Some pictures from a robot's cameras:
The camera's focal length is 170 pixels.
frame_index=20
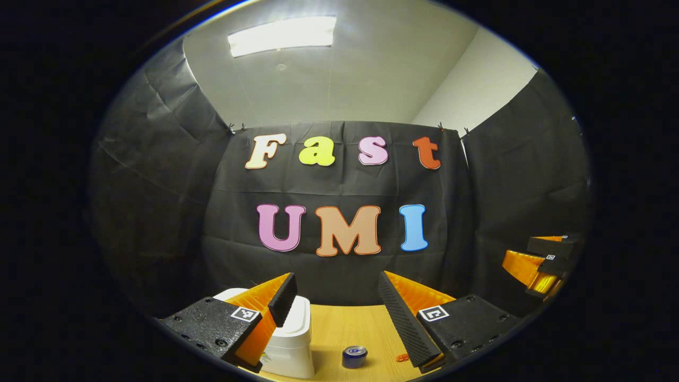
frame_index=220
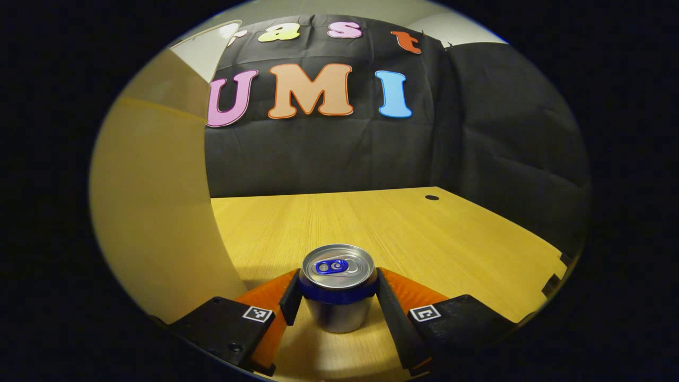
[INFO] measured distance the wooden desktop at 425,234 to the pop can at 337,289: 30.7cm
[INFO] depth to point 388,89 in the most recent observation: 58.9cm
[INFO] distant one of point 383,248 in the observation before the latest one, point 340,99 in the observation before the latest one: point 340,99 in the observation before the latest one
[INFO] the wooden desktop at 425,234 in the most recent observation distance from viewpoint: 33.3cm
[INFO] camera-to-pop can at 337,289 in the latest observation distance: 9.7cm
